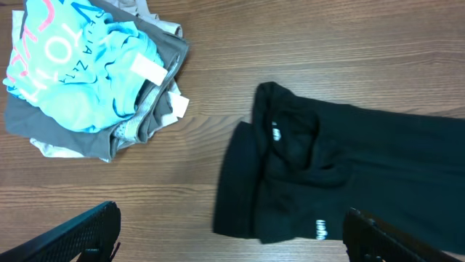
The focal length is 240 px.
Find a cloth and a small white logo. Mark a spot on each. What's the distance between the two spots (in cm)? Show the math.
Cloth: at (325, 157), depth: about 39.2 cm
Small white logo: at (322, 233), depth: about 39.1 cm
Difference in the image plane: about 12.6 cm
Depth difference = 39.2 - 39.1 = 0.1 cm
Distance = sqrt(difference in the image plane^2 + depth difference^2) = sqrt(12.6^2 + 0.1^2) = 12.6 cm
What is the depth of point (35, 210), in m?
0.44
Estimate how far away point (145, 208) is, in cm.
42.9
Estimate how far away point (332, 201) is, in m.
0.39
